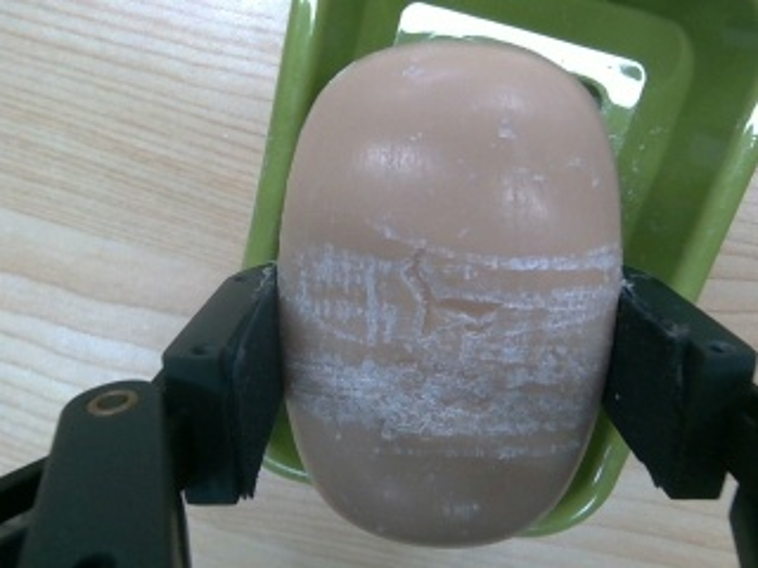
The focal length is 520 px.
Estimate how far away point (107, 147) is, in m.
0.14
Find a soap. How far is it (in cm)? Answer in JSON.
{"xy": [451, 254], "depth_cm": 6.9}
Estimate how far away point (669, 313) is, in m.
0.08
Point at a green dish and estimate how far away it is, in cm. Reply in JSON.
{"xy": [685, 65], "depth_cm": 11.4}
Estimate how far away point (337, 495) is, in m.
0.09
